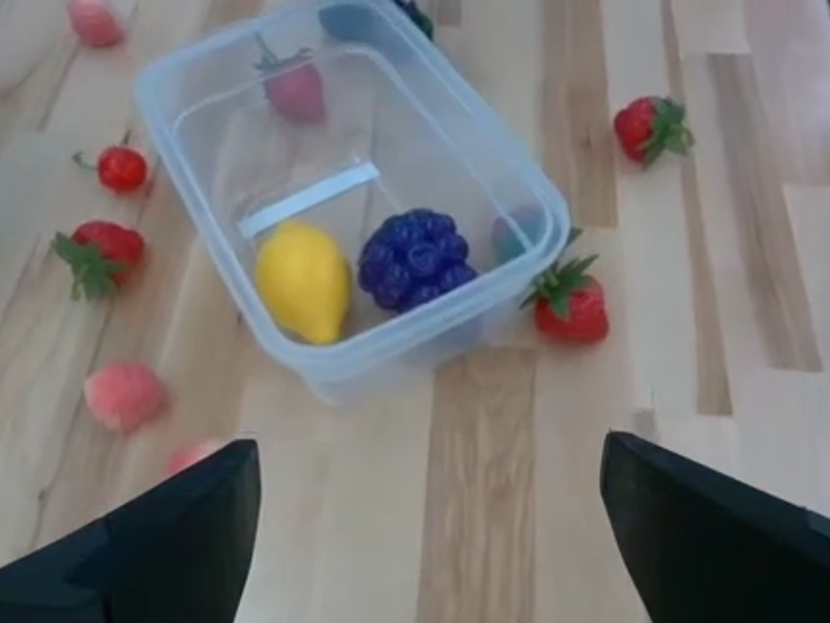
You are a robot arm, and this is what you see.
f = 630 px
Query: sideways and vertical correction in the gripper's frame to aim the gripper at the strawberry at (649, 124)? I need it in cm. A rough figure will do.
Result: right by 13 cm, up by 6 cm
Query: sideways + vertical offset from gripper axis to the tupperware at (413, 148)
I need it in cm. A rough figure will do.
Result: right by 1 cm, up by 5 cm
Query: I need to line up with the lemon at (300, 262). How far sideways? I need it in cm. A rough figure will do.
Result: left by 4 cm
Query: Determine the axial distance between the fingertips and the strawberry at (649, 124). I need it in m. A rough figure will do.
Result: 0.25 m
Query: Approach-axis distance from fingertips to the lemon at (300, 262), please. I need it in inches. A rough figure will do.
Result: 7 in
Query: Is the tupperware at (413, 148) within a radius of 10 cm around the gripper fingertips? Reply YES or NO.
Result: NO
